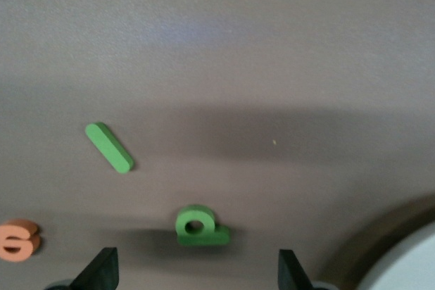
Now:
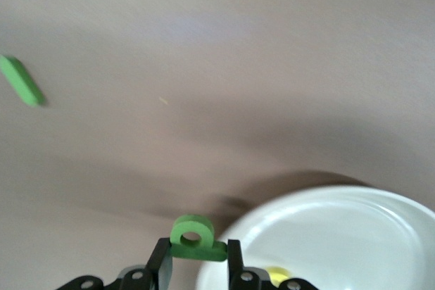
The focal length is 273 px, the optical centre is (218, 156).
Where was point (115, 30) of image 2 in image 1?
[215, 73]
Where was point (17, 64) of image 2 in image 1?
[107, 130]
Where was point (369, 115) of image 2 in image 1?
out of view
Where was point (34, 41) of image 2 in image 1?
[123, 100]
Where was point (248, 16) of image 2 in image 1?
[364, 35]
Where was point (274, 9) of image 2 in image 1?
[393, 22]
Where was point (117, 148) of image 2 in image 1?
[222, 203]
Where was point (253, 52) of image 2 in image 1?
[372, 72]
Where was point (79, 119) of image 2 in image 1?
[177, 178]
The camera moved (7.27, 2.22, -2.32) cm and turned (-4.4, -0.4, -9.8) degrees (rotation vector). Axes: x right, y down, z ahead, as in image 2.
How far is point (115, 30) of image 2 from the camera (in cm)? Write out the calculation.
Same point in image 1: (215, 73)
Lens distortion: small
Without the rotation = (215, 73) rotated by (4.4, 0.4, 9.8) degrees = (233, 50)
Parallax in x = 233 - 115 = 118 px
Pixels from centre = 233 - 218 = 15 px
Depth = (focal length * move right - pixels from centre * move ahead) / parallax = (273 * 7.27 - 15 * (-2.32)) / 118 = (1984.71 - (-34.8)) / 118 = 2019.51 / 118 = 17.1 cm
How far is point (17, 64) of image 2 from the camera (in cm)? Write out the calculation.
Same point in image 1: (107, 130)
Lens distortion: small
Without the rotation = (107, 130) rotated by (4.4, 0.4, 9.8) degrees = (116, 90)
Parallax in x = 116 - 17 = 99 px
Pixels from centre = 116 - 218 = -102 px
Depth = (focal length * move right - pixels from centre * move ahead) / parallax = (273 * 7.27 - (-102) * (-2.32)) / 99 = (1984.71 - 236.64) / 99 = 1748.07 / 99 = 17.7 cm
